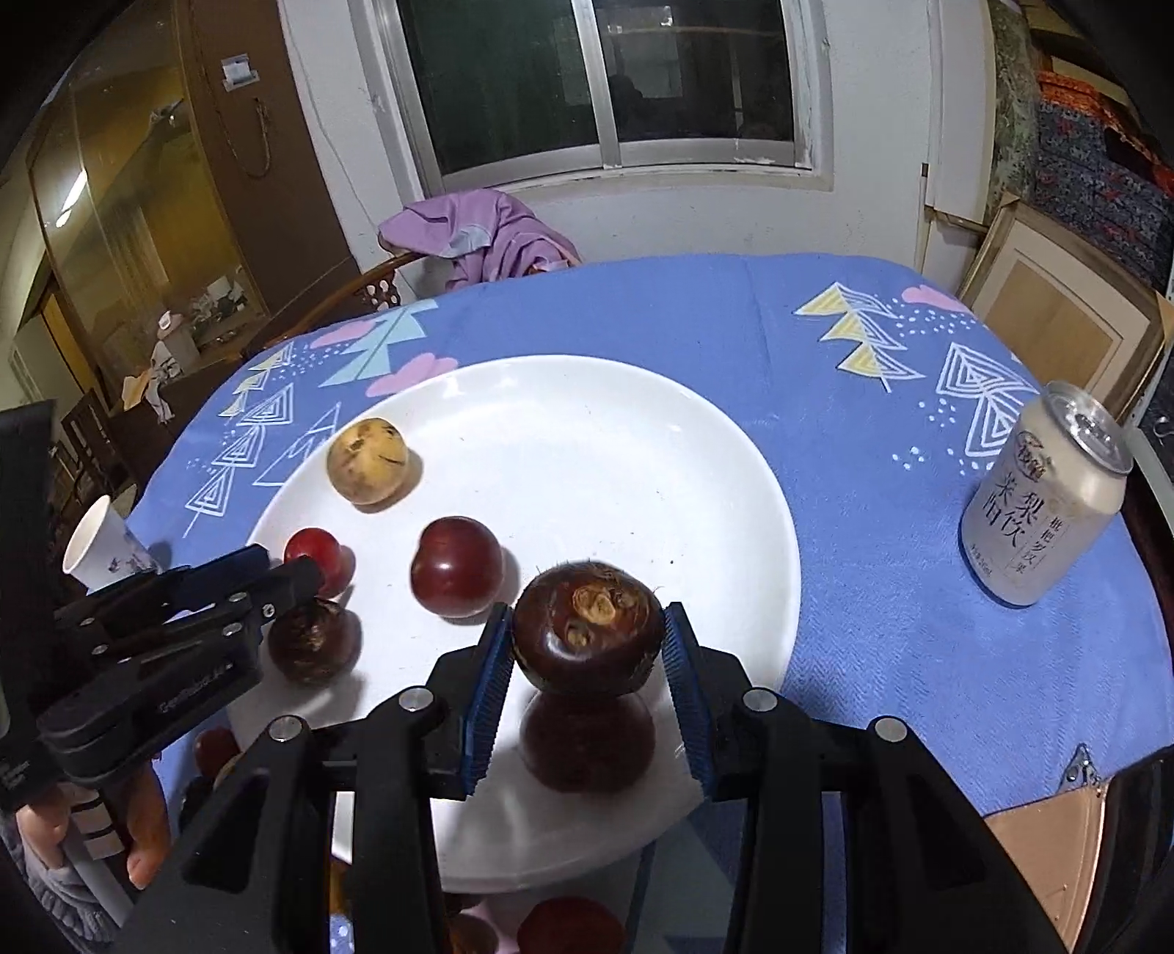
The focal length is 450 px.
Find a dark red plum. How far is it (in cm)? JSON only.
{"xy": [457, 567], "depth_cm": 15.9}
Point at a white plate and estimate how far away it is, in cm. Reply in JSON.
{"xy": [588, 426], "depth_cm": 23.5}
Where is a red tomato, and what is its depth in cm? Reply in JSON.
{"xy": [312, 551], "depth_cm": 17.7}
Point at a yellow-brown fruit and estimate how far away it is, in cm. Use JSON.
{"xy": [367, 461], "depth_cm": 20.7}
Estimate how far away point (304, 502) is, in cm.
21.7
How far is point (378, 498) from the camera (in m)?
0.22
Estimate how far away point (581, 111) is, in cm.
88.7
